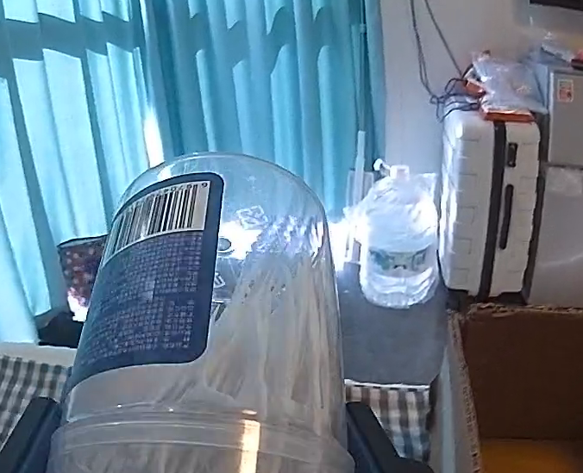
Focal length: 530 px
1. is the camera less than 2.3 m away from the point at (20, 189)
Yep
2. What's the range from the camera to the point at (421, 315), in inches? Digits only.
67.8
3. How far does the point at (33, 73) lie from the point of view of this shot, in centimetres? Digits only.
139.1
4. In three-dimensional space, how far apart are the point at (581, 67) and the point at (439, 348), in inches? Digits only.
39.1
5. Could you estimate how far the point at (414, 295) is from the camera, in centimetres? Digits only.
175.8
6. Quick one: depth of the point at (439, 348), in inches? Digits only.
61.5
